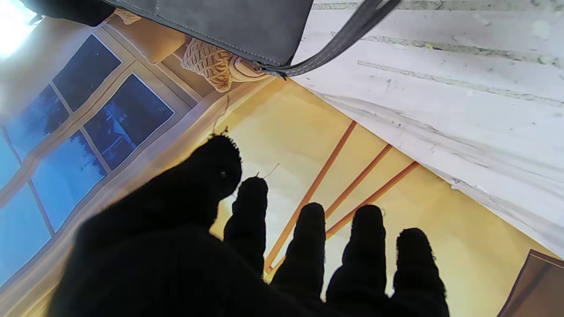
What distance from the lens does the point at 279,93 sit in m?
0.60

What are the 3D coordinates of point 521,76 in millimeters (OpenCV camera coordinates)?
(208, -73, 204)

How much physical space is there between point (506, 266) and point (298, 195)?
38.4cm

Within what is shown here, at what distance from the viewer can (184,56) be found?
0.70 meters

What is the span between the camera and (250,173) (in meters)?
0.52

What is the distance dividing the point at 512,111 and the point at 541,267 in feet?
1.18

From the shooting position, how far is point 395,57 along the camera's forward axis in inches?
11.63

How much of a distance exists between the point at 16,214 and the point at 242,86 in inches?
27.47

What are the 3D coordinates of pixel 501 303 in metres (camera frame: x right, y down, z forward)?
(0.368, 0.238, 0.393)

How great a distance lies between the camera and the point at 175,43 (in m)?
0.73

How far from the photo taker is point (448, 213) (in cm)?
45.4

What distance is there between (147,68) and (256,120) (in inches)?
15.59

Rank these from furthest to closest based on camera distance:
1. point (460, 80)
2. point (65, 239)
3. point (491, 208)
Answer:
point (65, 239) > point (491, 208) > point (460, 80)

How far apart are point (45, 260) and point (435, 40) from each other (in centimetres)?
85.7

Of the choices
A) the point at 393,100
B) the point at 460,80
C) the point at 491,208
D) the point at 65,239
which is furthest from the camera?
the point at 65,239

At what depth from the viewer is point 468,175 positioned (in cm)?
39.2

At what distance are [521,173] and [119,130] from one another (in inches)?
32.41

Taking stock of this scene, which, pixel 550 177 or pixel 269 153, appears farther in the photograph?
pixel 269 153

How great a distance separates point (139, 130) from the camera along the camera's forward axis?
63.3 cm

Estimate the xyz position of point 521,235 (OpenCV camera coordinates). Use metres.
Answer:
(0.431, 0.134, 0.423)

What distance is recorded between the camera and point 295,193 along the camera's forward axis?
19.54 inches

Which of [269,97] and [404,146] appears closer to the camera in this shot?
[404,146]
